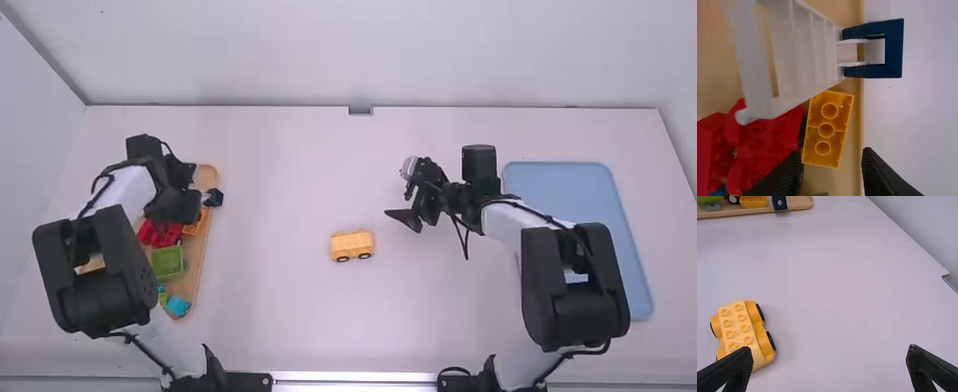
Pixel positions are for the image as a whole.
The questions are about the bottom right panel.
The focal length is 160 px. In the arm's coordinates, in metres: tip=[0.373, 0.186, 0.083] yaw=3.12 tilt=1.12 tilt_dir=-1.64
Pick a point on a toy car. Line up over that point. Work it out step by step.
Toy car: at (740, 328)
Where the gripper would land: (820, 387)
Gap right in the image ≈ -0.094 m
Gap up in the image ≈ 0.052 m
Image right, in the arm's axes = (cos(yaw), sin(yaw)) = (cos(3.12), sin(3.12)) = (-1.000, 0.022)
Image up, in the arm's axes = (-sin(yaw), cos(yaw)) = (-0.022, -1.000)
Move = gap right * image right + gap up * image up = -0.094 * (-1.000, 0.022) + 0.052 * (-0.022, -1.000) = (0.093, -0.054) m
Target = tip + move = (0.373, 0.186) + (0.093, -0.054) = (0.466, 0.132) m
Distance to move = sqrt(0.093^2 + (-0.054)^2) = 0.108 m
Lined up before the move (within 0.02 m)? 0.108 >= 0.02, so no
